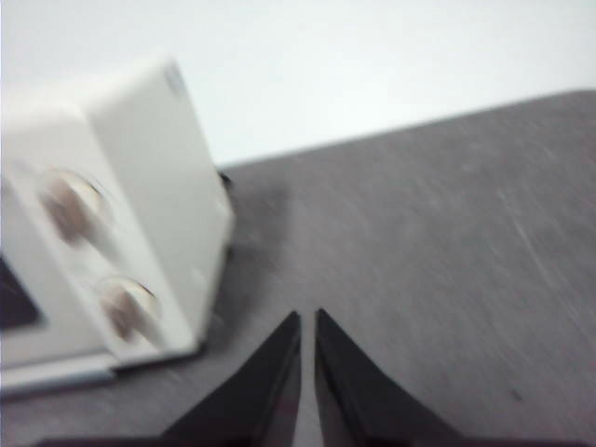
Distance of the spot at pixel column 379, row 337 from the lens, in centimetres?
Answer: 32 cm
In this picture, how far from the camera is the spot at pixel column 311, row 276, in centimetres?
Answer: 41 cm
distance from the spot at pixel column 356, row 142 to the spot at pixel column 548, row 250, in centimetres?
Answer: 41 cm
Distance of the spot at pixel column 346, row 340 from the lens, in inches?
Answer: 4 in
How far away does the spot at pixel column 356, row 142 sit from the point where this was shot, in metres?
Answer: 0.72 m
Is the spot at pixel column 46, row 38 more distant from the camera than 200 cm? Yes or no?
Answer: No
